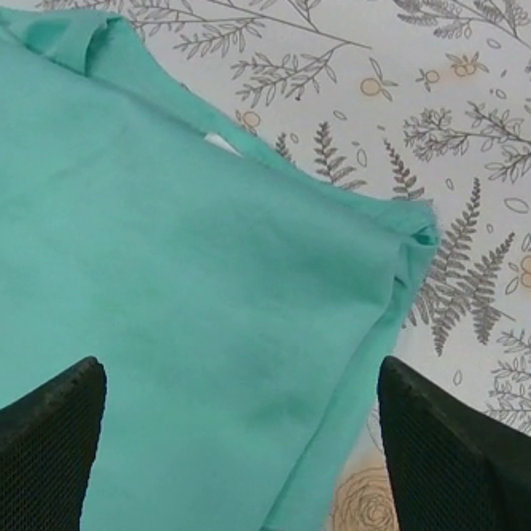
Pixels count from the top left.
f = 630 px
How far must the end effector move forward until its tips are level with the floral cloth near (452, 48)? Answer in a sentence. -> The approach depth from the fingertips to the floral cloth near (452, 48) is about 18.3 centimeters.
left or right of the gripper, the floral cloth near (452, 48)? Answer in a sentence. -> Relative to my fingers, the floral cloth near (452, 48) is on my right.
